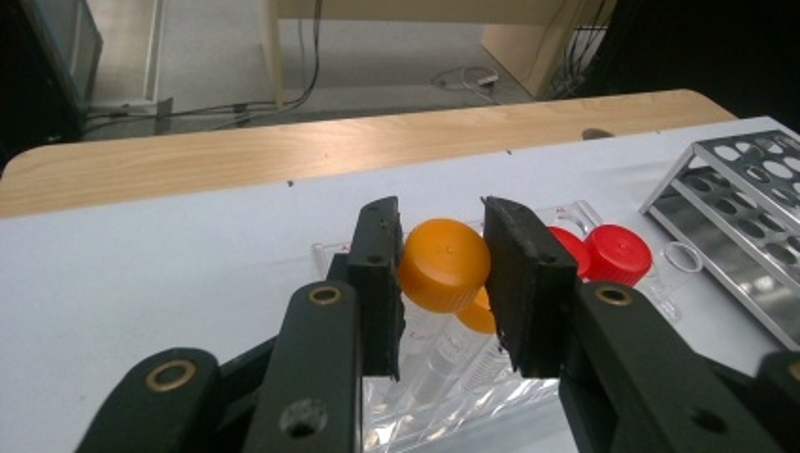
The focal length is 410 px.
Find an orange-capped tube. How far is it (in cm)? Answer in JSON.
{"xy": [440, 265], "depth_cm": 9.1}
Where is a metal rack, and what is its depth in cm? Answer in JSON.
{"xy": [746, 218], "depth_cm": 28.5}
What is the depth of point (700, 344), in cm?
26.6
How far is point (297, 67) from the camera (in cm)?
177.0
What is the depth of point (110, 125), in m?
1.37
